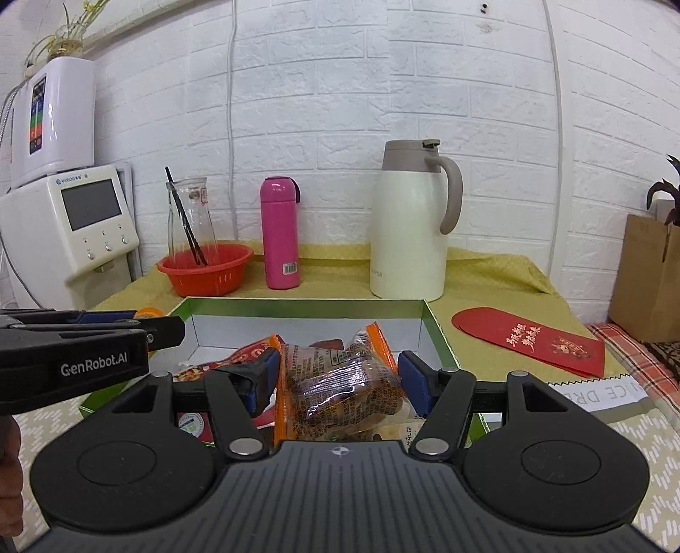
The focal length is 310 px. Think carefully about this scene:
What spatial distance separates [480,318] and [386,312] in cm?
18.3

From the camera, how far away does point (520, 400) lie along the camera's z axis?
7.0 centimetres

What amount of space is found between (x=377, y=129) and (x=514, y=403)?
0.56 m

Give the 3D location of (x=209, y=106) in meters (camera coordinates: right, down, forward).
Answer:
(-0.280, -0.358, 0.562)

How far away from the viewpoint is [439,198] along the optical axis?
46.3cm

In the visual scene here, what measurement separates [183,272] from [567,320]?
62.8 cm

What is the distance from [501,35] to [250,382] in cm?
70.0

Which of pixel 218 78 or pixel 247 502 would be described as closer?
pixel 247 502

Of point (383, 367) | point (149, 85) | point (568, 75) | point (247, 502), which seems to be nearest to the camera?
point (247, 502)

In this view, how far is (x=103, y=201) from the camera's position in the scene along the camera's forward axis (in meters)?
0.56

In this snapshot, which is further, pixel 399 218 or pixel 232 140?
pixel 232 140

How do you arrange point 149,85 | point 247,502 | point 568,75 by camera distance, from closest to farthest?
point 247,502 < point 568,75 < point 149,85

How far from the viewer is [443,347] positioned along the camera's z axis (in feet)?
0.85

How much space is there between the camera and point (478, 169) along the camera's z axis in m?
0.53

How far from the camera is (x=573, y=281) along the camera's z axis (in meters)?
0.56

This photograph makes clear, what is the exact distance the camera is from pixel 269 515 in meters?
0.04

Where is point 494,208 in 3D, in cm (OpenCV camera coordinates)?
(29.4, -13.0, 55.3)

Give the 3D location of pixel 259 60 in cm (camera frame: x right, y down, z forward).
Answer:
(-16.7, -43.5, 51.6)

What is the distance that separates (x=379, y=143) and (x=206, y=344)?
0.45 m

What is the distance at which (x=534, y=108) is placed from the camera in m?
0.47

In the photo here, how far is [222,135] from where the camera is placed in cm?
58.0

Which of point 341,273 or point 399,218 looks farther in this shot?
point 341,273

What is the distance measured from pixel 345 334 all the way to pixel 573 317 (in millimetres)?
382
